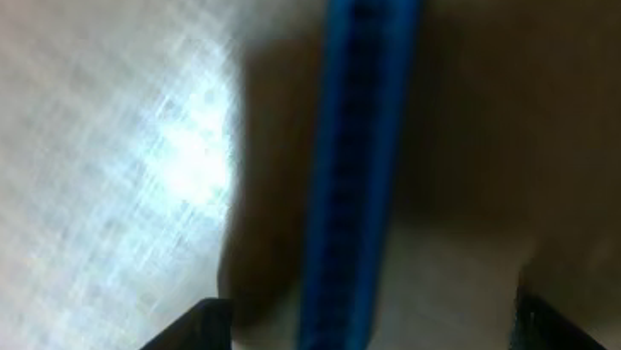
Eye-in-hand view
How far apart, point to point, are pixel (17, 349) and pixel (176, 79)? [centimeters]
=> About 6.6 centimeters
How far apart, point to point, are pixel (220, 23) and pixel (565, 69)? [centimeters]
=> About 5.2 centimeters
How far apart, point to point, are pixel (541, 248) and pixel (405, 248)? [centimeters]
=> About 2.3 centimeters
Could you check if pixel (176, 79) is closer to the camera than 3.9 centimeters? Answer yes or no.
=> No
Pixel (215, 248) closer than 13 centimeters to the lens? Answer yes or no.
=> Yes
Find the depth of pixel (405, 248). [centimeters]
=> About 9.5 centimeters
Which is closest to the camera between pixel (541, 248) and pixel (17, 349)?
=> Pixel (541, 248)
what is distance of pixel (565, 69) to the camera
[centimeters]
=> About 7.9 centimeters
